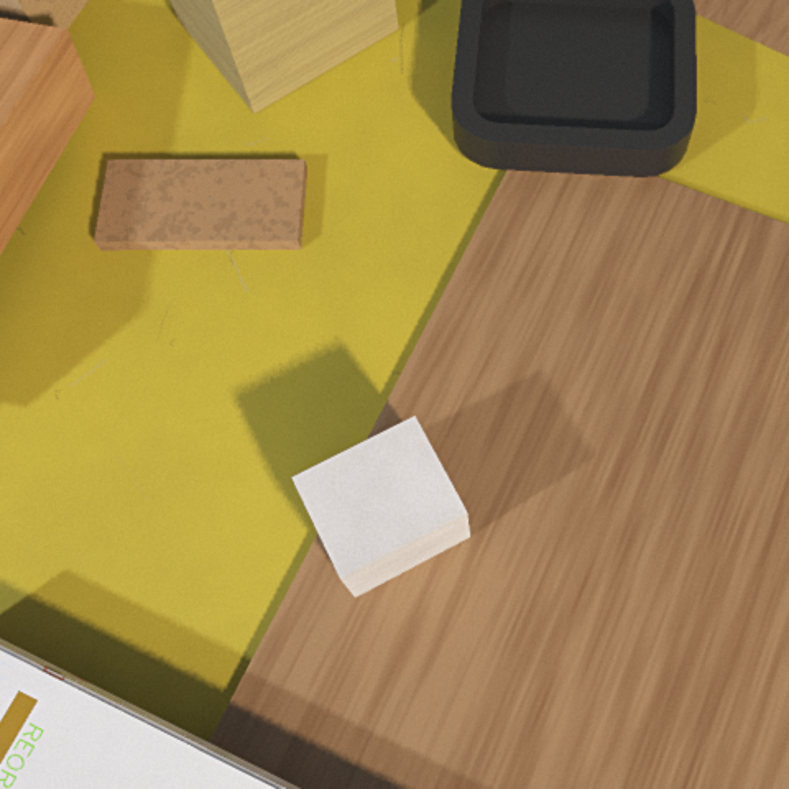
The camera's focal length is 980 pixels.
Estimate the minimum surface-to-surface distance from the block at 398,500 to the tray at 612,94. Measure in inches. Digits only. 3.9
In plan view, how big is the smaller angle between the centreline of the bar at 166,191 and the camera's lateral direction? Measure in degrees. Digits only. 2
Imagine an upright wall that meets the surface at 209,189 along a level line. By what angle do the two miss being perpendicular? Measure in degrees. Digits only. 0
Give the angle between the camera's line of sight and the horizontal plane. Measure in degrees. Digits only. 68
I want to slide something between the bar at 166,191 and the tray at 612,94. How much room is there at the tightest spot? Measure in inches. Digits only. 2.0
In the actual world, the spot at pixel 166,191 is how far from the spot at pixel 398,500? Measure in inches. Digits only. 5.5
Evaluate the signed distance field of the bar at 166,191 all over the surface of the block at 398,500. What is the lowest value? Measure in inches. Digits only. 3.2
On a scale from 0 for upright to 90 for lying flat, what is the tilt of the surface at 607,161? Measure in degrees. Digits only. 0
